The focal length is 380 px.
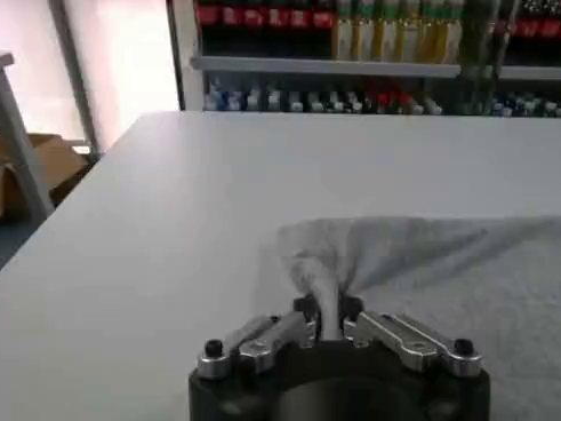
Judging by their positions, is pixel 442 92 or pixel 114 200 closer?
pixel 114 200

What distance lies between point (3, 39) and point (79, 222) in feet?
6.42

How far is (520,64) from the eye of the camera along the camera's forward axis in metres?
1.24

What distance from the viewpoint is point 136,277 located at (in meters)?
0.25

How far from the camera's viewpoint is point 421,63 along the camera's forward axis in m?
1.23

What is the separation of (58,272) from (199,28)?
110.1 cm

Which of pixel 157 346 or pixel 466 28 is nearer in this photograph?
pixel 157 346

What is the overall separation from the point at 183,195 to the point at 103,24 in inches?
67.81

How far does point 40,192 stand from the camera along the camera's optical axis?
1027 mm

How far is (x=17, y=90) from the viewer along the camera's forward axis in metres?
1.88

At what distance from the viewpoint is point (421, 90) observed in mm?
1284

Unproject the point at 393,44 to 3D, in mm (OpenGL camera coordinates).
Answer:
(363, 532, -1188)

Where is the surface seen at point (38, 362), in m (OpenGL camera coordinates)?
(-0.125, -0.078, -0.200)

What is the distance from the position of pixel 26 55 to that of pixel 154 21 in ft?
2.04

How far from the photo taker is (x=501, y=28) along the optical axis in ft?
3.53

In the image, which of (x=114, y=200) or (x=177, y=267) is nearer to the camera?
(x=177, y=267)

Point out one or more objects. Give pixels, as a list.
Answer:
- shirt [509, 298]

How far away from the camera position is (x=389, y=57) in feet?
3.97
